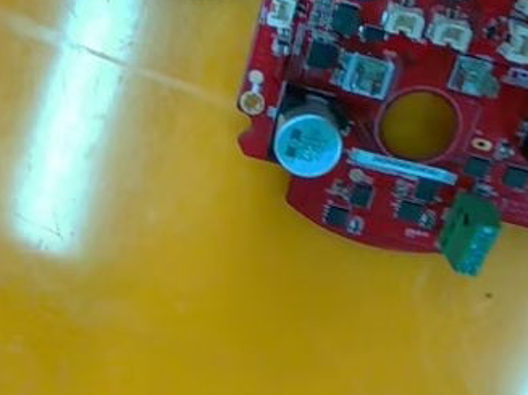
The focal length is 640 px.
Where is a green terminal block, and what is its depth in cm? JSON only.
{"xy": [467, 234], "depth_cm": 15.8}
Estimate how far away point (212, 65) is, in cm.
16.7
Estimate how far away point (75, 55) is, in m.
0.169
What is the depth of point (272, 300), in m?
0.183
